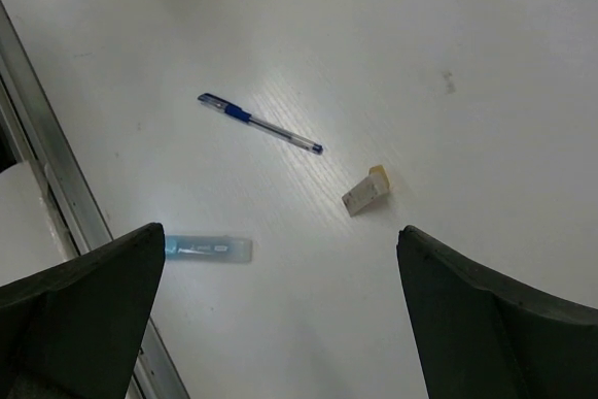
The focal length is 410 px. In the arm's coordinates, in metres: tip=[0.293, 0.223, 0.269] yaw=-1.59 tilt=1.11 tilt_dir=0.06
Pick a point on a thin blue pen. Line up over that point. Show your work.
Thin blue pen: at (222, 106)
Where the gripper would land: (331, 260)
Error right in the image ~ -0.115 m
Error up in the image ~ 0.163 m
Image right, in the arm's axes = (cos(yaw), sin(yaw)) = (cos(-1.59), sin(-1.59)) = (-0.019, -1.000)
Image up, in the arm's axes = (-sin(yaw), cos(yaw)) = (1.000, -0.019)
Move = error right * image right + error up * image up = -0.115 * (-0.019, -1.000) + 0.163 * (1.000, -0.019) = (0.165, 0.112) m
New position = tip + move = (0.293, 0.223) + (0.165, 0.112) = (0.458, 0.335) m
Distance to move = sqrt(0.165**2 + 0.112**2) = 0.199 m
Already lined up (within 0.02 m)? 0.199 >= 0.02, so no
